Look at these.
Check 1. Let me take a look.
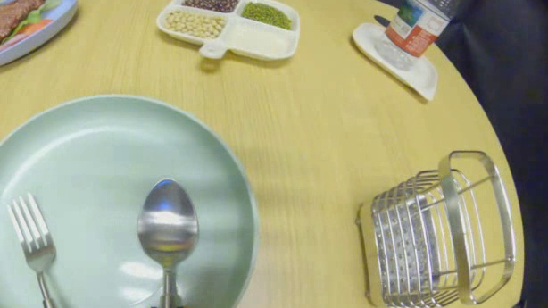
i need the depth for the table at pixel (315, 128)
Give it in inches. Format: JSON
{"value_in": 10}
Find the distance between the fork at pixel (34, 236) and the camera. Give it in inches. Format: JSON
{"value_in": 5}
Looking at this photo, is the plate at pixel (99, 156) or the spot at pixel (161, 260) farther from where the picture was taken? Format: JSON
{"value": "plate at pixel (99, 156)"}
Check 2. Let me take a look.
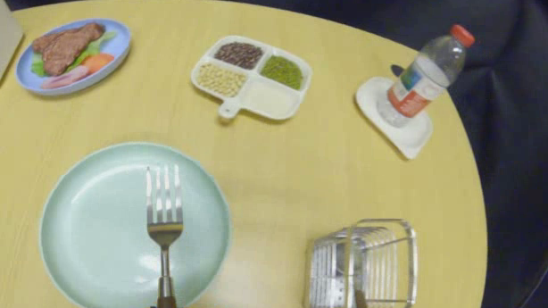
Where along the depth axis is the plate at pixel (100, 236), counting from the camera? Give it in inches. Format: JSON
{"value_in": 10}
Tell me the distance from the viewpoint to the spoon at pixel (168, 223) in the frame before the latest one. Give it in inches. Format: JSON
{"value_in": 6}
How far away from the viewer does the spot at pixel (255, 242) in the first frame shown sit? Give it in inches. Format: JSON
{"value_in": 6}
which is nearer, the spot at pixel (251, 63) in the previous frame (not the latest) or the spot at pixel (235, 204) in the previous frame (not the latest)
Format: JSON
{"value": "spot at pixel (235, 204) in the previous frame (not the latest)"}
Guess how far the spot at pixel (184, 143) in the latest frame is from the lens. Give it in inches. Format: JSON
{"value_in": 13}
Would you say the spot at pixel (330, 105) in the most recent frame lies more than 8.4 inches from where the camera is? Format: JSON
{"value": true}
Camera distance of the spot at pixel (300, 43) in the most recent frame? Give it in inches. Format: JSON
{"value_in": 20}
